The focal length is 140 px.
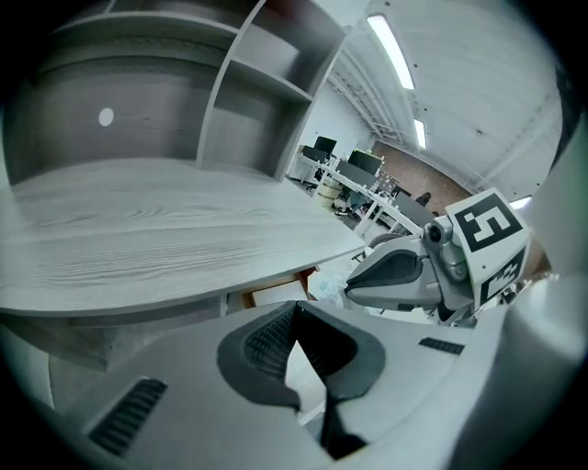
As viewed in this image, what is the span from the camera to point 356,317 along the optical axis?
6.8cm

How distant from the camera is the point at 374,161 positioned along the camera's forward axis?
1925 millimetres

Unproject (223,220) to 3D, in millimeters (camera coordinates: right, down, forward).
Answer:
(-97, -20, 177)

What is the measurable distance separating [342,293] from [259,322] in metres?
0.11

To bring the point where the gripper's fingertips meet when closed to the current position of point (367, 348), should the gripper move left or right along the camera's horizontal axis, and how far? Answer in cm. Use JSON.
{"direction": "right", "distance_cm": 2.1}

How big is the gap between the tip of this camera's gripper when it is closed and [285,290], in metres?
0.18

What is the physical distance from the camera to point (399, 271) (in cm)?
14.8

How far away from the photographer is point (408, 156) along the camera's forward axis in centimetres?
356.5

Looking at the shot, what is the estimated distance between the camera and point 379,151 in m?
4.22

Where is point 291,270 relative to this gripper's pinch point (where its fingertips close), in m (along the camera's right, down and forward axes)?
(-0.011, -0.012, 0.050)

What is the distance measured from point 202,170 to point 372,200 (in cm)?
254.0

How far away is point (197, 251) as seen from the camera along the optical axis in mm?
124

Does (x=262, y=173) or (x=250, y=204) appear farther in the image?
(x=262, y=173)

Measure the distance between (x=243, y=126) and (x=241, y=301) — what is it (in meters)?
0.48

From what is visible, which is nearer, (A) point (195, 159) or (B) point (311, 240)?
(B) point (311, 240)

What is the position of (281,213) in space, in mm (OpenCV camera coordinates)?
(-25, -42, 261)

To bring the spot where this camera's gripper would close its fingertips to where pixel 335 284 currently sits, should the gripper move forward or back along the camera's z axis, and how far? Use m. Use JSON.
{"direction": "forward", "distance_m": 0.040}

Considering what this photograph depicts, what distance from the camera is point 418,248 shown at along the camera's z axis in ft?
0.42

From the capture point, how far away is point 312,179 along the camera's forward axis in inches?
154.67

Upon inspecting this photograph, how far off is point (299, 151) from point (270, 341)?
371.6 cm

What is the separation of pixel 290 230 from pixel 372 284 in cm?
14.1

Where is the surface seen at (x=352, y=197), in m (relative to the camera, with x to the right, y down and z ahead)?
(1.153, -0.750, 2.594)

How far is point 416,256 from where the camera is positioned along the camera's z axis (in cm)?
12.5

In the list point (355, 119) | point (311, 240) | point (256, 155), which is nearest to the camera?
point (311, 240)

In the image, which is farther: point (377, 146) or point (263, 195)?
point (377, 146)

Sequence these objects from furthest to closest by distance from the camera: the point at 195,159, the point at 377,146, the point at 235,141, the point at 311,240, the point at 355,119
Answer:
the point at 377,146
the point at 355,119
the point at 235,141
the point at 195,159
the point at 311,240

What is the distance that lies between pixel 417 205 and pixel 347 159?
1.56 m
